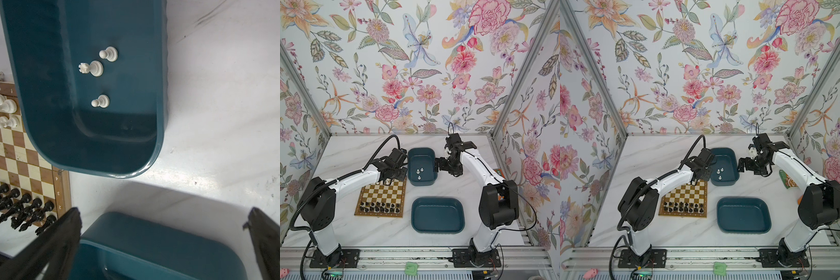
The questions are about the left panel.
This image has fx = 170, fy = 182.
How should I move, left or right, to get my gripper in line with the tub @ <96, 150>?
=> Going by the photo, left.
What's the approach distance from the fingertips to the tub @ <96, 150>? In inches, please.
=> 4.7 inches in the pointing direction.
